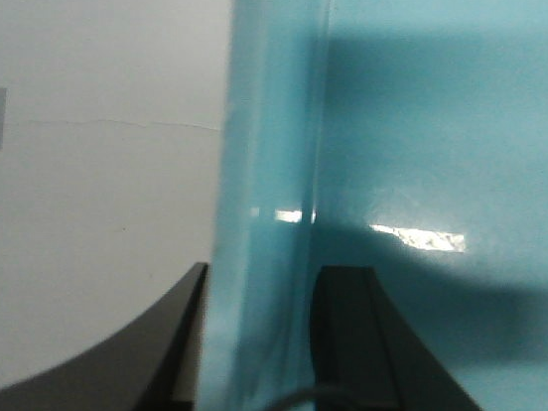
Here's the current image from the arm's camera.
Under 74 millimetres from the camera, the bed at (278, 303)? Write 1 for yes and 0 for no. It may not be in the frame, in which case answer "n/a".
n/a

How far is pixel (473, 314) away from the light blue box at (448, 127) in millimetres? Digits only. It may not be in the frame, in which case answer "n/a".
58

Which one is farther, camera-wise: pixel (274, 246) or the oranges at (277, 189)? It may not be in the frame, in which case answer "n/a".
n/a

